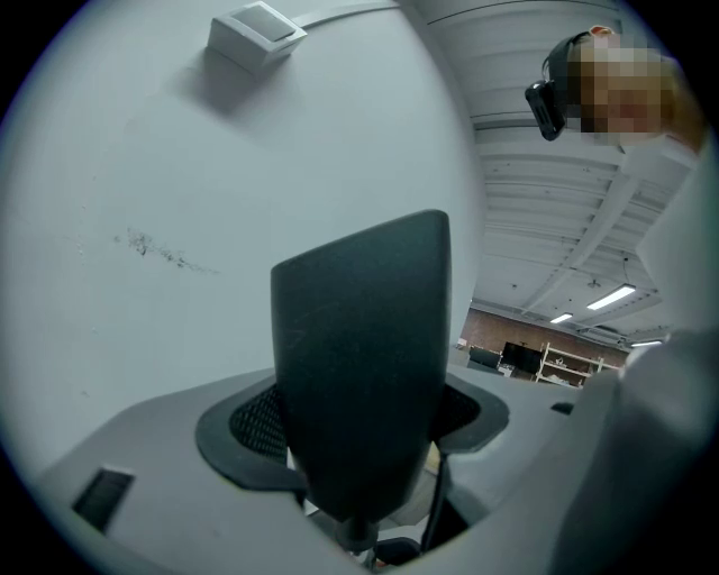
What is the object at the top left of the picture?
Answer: It is a white box mounted on the wall.
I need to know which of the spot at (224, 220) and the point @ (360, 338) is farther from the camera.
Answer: the spot at (224, 220)
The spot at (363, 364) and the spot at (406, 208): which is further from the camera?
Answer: the spot at (406, 208)
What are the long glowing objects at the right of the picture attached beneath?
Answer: The white ceiling.
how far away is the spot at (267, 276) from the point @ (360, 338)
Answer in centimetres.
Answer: approximately 16.8 cm
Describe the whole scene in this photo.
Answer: A fisheye view shows a large dark panel in the middle, in front of a pale wall with a scuff mark. A person with a blurred face and a black device on their head leans in at the top right. Behind them is a large room with a white ceiling, lights, a brick-coloured wall and shelves.
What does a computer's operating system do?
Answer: It manages the computer's hardware and lets other programs run on it.
